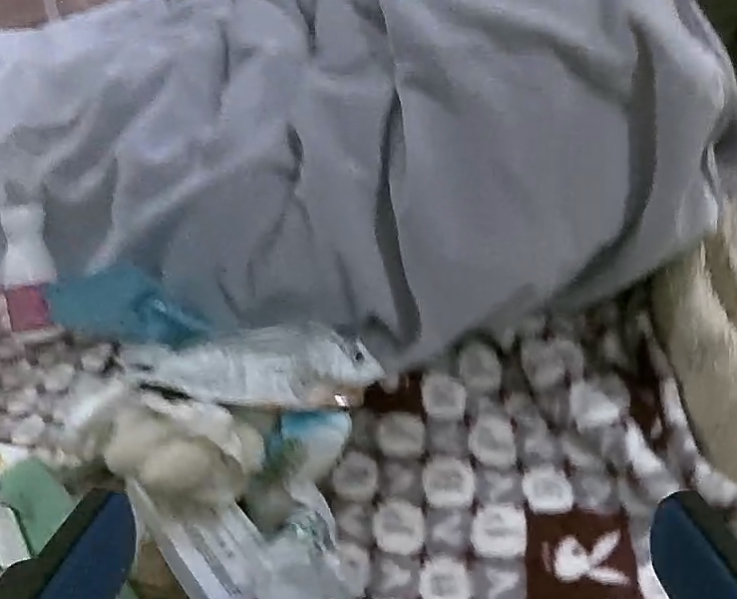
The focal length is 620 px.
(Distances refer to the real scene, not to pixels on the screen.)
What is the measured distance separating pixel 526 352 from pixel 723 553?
0.255m

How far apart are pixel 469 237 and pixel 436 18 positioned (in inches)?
4.67

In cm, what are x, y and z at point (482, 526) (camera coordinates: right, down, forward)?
(5.3, 10.6, 27.1)

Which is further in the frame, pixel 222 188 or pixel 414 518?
pixel 222 188

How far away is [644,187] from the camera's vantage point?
29.0cm

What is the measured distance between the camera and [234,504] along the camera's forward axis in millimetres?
276

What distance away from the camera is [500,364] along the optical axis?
346mm

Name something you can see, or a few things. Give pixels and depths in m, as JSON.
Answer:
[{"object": "flat packet", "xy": [260, 571], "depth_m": 0.227}]

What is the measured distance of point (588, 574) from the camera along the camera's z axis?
0.240 meters

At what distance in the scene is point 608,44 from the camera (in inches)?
10.65

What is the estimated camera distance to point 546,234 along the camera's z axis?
0.300 m

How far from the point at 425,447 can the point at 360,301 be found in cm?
9.2

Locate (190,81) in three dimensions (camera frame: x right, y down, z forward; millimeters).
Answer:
(-120, -147, 384)

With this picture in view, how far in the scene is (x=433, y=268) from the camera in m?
0.319

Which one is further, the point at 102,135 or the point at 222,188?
the point at 102,135

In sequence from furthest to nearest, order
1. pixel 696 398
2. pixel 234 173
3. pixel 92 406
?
pixel 234 173
pixel 92 406
pixel 696 398

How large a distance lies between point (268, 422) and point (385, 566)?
8.7 cm

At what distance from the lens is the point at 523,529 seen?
266 mm
